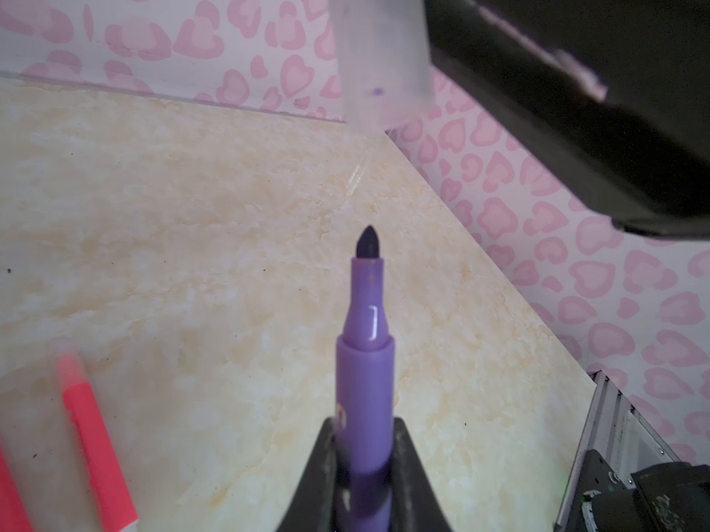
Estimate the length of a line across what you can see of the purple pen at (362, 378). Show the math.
Real size ≈ 1.4 cm
Opposite edges: (335, 378), (393, 379)
Apparent size = sqrt((393 - 335)^2 + (379 - 378)^2) = 58 px
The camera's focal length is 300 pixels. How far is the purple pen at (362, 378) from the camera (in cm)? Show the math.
Distance = focal length * real size / apparent size = 300 * 1.4 / 58 = 7.2 cm
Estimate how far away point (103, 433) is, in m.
0.20
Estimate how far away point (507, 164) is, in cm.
65.1
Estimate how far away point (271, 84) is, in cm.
56.5
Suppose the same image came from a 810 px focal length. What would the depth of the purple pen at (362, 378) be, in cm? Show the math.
Distance = focal length * real size / apparent size = 810 * 1.4 / 58 = 19.6 cm
